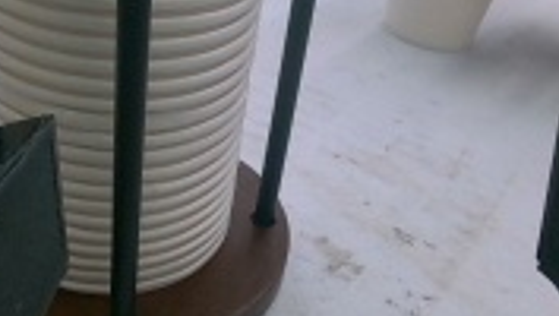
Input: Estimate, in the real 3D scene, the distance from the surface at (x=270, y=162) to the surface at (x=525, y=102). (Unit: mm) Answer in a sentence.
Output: I get 198 mm.
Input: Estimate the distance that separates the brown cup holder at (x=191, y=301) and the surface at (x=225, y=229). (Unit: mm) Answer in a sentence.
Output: The distance is about 30 mm.
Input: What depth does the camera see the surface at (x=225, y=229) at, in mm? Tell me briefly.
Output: Depth: 219 mm.
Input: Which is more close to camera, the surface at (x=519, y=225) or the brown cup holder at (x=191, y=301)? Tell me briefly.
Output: the brown cup holder at (x=191, y=301)
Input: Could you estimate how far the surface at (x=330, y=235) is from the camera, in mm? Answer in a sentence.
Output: I'd say 250 mm.
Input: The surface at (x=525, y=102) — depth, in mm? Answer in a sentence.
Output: I'd estimate 364 mm.
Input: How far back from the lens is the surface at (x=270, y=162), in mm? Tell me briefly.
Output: 219 mm, roughly.
